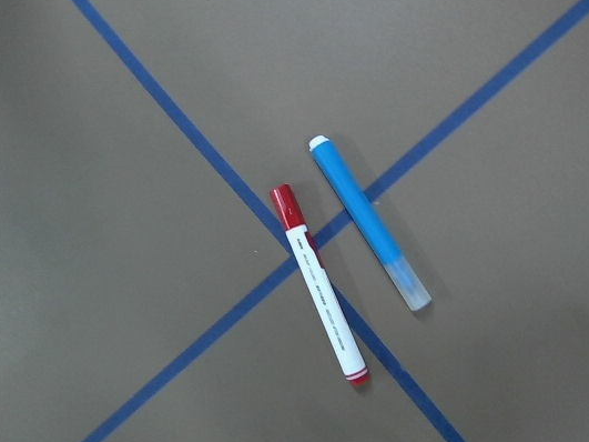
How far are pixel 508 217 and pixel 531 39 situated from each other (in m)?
0.114

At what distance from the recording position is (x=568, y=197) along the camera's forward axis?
31.5cm

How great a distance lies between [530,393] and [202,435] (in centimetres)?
23.1

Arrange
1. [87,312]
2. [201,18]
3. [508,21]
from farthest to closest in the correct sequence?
1. [87,312]
2. [201,18]
3. [508,21]

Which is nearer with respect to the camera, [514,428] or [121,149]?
[514,428]

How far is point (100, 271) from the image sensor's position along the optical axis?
1.312ft

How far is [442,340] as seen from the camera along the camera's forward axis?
0.337 m

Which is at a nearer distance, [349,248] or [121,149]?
[349,248]

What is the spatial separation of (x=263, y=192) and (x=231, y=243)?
44 mm

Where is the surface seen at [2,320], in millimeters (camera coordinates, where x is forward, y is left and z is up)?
(423, 236, -80)

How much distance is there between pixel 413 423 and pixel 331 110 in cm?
21.9

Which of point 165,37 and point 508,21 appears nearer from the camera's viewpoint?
point 508,21

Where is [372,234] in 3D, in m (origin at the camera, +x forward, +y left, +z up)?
(0.335, -0.051, -0.009)

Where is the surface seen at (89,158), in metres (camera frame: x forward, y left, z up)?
(0.400, 0.158, 0.049)

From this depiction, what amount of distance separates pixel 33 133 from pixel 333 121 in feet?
0.792

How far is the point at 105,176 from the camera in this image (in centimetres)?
39.7

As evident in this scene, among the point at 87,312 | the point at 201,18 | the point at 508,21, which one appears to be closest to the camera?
the point at 508,21

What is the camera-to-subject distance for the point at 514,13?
32.0cm

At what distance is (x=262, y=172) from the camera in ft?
1.199

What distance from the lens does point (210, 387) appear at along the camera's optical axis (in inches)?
14.93

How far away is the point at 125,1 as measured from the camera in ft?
1.276

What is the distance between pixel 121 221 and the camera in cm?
39.4

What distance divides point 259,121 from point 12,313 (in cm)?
25.5
